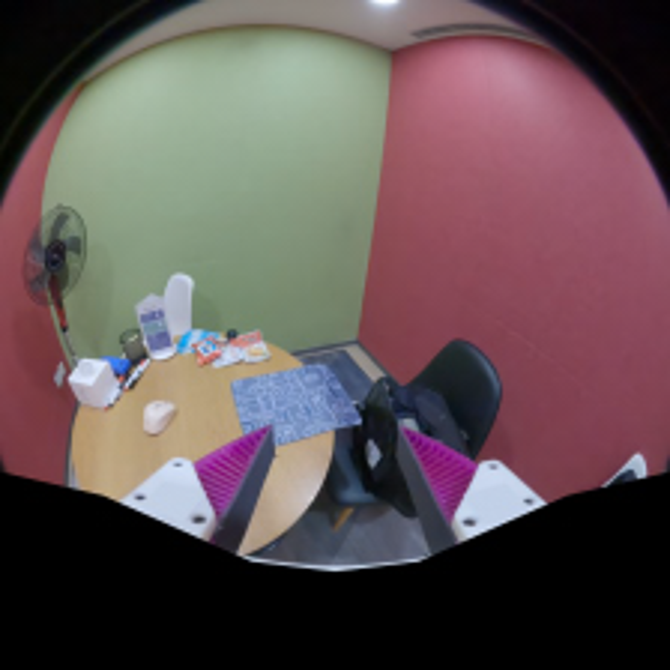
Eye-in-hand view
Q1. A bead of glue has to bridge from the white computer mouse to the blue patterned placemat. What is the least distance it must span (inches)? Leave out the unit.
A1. 6

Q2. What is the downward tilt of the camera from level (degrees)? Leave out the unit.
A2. 30

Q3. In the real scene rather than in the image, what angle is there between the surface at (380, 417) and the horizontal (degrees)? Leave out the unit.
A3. 80

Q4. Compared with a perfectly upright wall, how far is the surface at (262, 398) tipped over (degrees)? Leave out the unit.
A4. 90

